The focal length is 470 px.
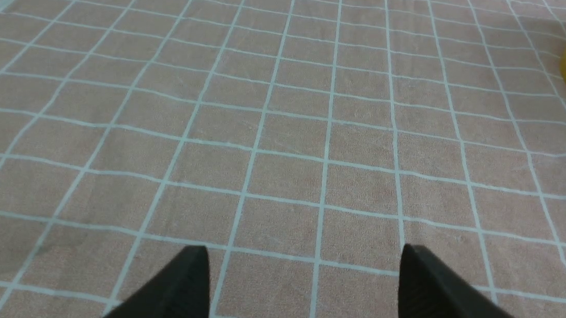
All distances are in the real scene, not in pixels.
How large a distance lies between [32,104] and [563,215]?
1.102ft

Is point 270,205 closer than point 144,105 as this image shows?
Yes

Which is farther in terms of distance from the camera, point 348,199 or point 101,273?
point 348,199

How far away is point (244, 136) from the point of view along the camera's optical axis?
0.300 metres

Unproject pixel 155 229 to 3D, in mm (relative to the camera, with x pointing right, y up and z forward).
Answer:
(-65, -36, 241)

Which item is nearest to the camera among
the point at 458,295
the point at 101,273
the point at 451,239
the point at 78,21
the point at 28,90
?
the point at 458,295

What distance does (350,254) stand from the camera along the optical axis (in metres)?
0.244

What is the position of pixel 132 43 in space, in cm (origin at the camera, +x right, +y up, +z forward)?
(-11.6, 8.9, 36.2)

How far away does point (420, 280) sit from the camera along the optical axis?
0.100 meters

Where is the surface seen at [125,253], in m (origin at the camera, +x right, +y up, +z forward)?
(-0.076, -0.046, 0.229)

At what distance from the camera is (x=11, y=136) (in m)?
0.276

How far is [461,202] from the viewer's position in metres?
0.281

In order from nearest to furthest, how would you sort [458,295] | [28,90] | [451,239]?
[458,295], [451,239], [28,90]

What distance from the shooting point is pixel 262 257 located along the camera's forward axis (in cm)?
23.6

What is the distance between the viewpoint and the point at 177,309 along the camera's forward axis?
91 mm

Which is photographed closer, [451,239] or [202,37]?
[451,239]

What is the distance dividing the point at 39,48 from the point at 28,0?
76mm

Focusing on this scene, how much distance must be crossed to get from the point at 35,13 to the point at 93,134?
159 mm

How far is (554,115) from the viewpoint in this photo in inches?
14.17

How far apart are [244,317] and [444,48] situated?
311 millimetres

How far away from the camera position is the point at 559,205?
0.948 feet

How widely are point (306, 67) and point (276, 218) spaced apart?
15.5 cm

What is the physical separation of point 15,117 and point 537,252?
1.033 feet
